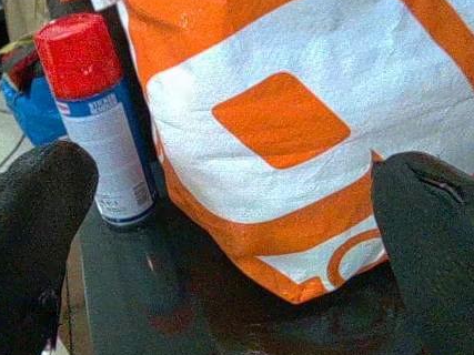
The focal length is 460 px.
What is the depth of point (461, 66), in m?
0.257
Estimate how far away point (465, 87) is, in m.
0.265
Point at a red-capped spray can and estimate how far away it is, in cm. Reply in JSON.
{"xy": [76, 49], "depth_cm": 34.0}
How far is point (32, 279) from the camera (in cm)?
7.2
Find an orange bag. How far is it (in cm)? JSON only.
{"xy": [328, 20], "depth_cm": 23.0}
